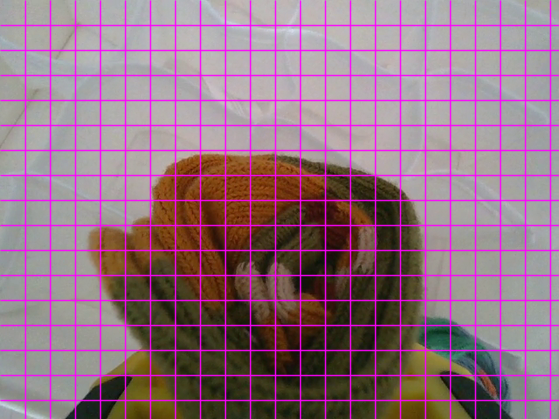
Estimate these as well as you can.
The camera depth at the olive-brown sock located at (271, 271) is 7.1 centimeters.
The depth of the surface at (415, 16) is 20.0 centimeters.
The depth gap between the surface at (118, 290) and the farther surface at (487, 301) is 18.7 centimeters.
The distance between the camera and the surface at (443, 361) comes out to 6.7 centimeters.
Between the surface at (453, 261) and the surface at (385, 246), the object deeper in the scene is the surface at (453, 261).
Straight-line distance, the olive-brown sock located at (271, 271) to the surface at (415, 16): 19.8 centimeters.
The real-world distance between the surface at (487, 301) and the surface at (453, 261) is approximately 3.7 centimeters.
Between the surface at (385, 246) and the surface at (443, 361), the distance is 2.5 centimeters.
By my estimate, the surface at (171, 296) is 6.0 centimeters from the camera.
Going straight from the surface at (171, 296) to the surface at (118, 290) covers 0.9 centimeters.
